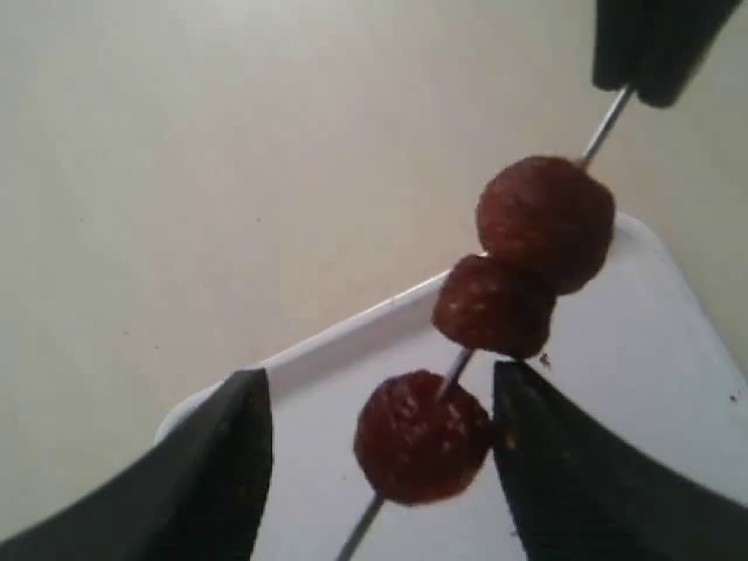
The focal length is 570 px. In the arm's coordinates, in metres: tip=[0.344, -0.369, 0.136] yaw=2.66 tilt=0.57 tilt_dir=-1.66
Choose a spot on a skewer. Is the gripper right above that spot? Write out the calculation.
Skewer: pixel (372, 511)
Spot straight below the gripper: (379, 407)
Gap right in the picture ≈ -0.037 m
Gap up in the picture ≈ -0.061 m
Picture right, in the arm's axes = (cos(yaw), sin(yaw)) = (cos(2.66), sin(2.66)) = (-0.886, 0.463)
Picture up, in the arm's axes = (-sin(yaw), cos(yaw)) = (-0.463, -0.886)
Move = gap right × picture right + gap up × picture up = -0.037 × (-0.886, 0.463) + (-0.061) × (-0.463, -0.886) = (0.061, 0.037) m
Goal = tip + move = (0.344, -0.369) + (0.061, 0.037) = (0.405, -0.332) m
Length of the move = √(0.061² + 0.037²) = 0.071 m
Lined up (within 0.02 m)? 0.071 ≥ 0.02, so no
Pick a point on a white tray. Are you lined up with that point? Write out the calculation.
White tray: pixel (637, 353)
Spot straight below the gripper: (379, 407)
Gap right in the picture ≈ 0.079 m
Gap up in the picture ≈ 0.011 m
Picture right, in the arm's axes = (cos(yaw), sin(yaw)) = (cos(2.66), sin(2.66)) = (-0.886, 0.463)
Picture up, in the arm's axes = (-sin(yaw), cos(yaw)) = (-0.463, -0.886)
Move = gap right × picture right + gap up × picture up = 0.079 × (-0.886, 0.463) + 0.011 × (-0.463, -0.886) = (-0.075, 0.027) m
Goal = tip + move = (0.344, -0.369) + (-0.075, 0.027) = (0.269, -0.342) m
Length of the move = √((-0.075)² + 0.027²) = 0.080 m
Lined up (within 0.02 m)? 0.080 ≥ 0.02, so no
